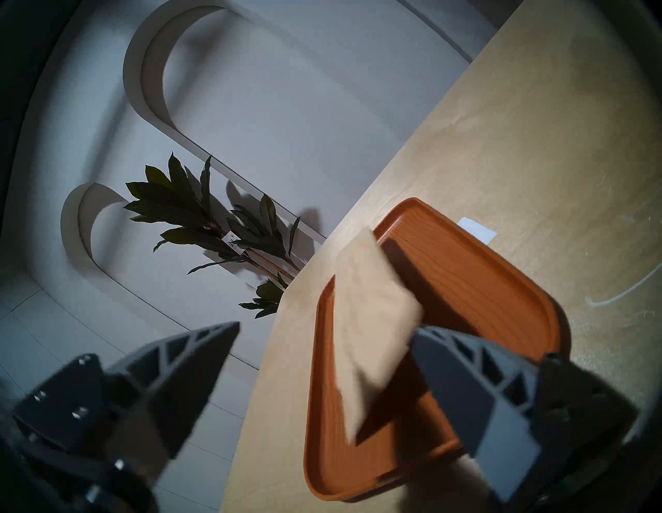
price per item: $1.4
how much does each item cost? $1.4 per item
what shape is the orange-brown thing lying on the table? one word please rectangular
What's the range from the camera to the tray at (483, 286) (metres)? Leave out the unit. 0.13
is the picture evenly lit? no, it's fairly dim and shadowy towards the edges and brighter on the table.
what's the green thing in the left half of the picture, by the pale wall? it's a leafy plant with dark green leaves.
